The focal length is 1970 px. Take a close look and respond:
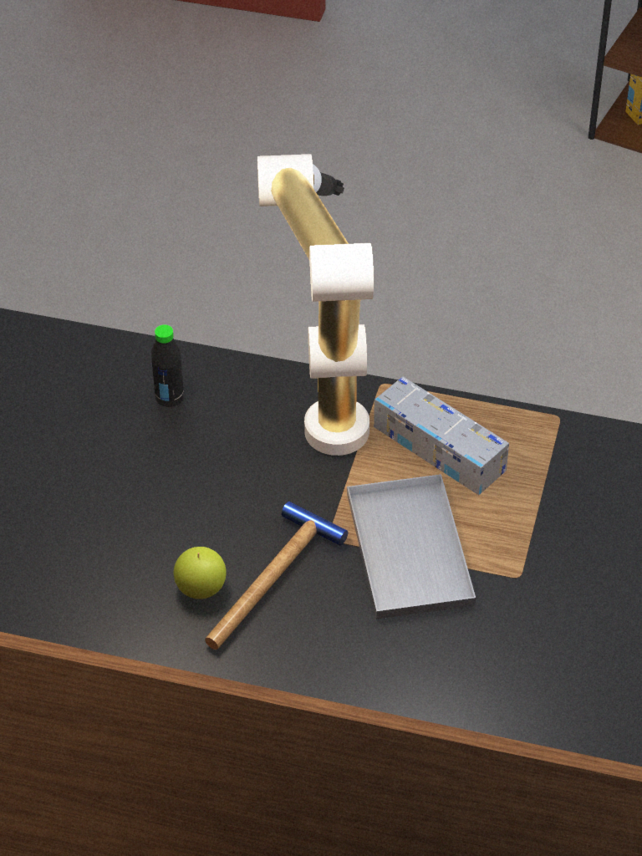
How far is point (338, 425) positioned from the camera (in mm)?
3229

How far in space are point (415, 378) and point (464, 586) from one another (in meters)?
1.365

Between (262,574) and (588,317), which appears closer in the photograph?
(262,574)

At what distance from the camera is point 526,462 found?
127.60 inches

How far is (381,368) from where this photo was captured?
14.439 feet

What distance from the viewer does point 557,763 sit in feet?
7.498

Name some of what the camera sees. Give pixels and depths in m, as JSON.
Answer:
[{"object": "box", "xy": [440, 435], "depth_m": 3.191}, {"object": "hammer", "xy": [277, 568], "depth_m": 3.061}]

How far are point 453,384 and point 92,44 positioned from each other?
1549 mm

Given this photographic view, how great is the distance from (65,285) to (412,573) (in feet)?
5.808

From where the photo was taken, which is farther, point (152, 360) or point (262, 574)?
point (152, 360)

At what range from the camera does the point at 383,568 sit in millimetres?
3087

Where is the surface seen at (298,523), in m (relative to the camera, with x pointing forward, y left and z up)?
(3.140, 0.037, -0.153)

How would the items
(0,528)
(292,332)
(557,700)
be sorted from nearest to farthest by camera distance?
(557,700) → (0,528) → (292,332)

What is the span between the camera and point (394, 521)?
10.343 feet

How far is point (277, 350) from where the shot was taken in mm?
4440

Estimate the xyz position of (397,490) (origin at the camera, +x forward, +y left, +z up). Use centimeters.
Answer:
(319.7, -12.4, -10.1)

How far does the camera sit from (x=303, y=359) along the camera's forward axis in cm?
442.2

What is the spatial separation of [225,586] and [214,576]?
6.6cm
